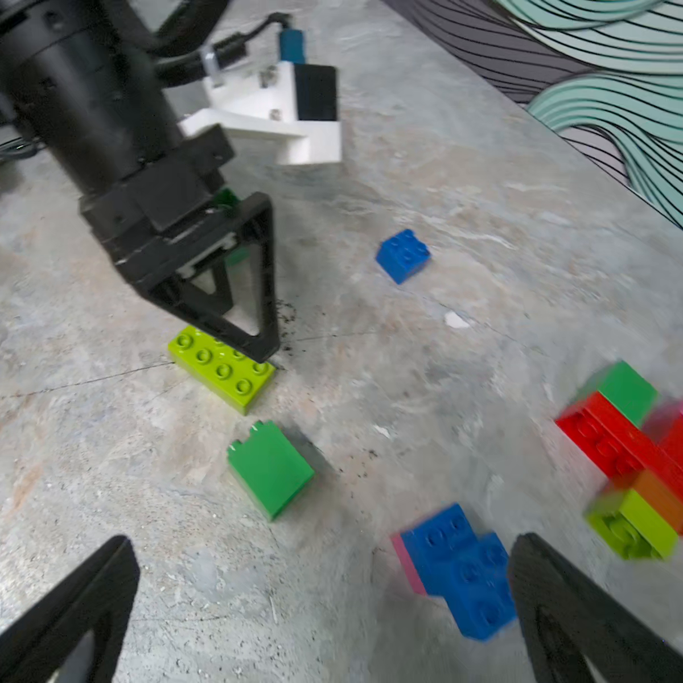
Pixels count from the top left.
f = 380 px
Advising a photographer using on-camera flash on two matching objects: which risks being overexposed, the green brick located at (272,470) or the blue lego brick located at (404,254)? the green brick
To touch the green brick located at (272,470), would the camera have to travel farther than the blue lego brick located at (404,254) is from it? no
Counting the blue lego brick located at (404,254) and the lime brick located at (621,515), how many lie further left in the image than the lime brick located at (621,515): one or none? one
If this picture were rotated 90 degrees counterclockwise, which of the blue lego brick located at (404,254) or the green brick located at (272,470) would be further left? the blue lego brick
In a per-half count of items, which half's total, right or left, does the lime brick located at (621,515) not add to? left
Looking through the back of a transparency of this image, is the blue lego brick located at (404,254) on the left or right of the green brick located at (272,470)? left
